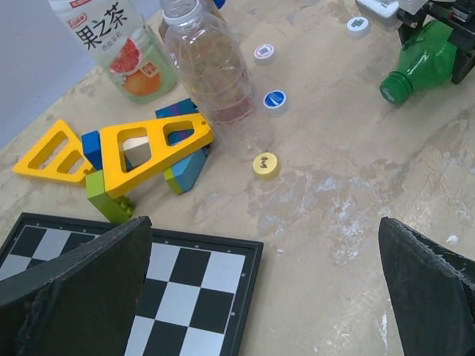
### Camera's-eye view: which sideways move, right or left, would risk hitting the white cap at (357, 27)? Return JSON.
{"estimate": "right"}

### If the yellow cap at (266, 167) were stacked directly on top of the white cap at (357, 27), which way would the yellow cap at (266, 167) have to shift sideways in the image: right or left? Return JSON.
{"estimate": "right"}

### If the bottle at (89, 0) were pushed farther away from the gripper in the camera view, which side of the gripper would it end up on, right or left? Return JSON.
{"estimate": "left"}

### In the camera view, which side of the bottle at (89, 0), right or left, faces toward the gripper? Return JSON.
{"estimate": "right"}

